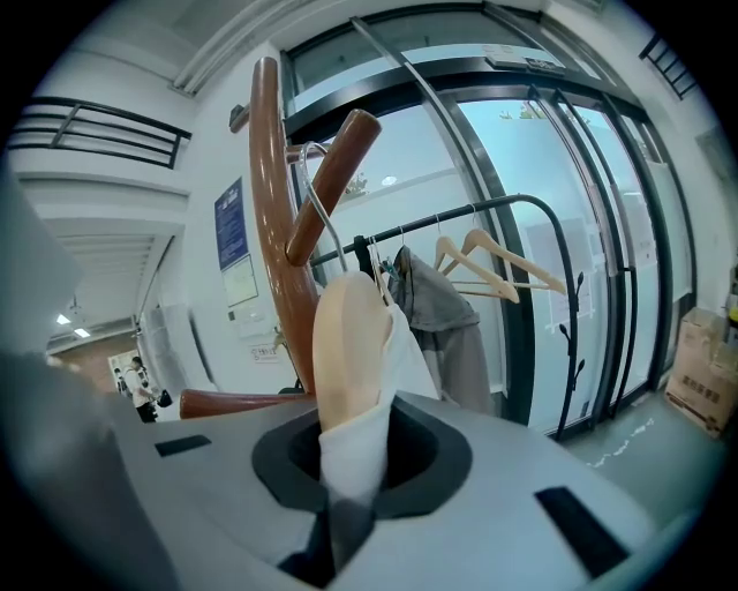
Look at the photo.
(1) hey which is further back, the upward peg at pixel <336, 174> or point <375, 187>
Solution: point <375, 187>
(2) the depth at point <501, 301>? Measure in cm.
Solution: around 72 centimetres
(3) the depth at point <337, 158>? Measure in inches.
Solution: around 3 inches
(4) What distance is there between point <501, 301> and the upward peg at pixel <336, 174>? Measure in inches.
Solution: around 36 inches
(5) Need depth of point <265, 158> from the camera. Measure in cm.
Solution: around 10 centimetres
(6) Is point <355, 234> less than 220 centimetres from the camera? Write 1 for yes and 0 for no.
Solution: 1
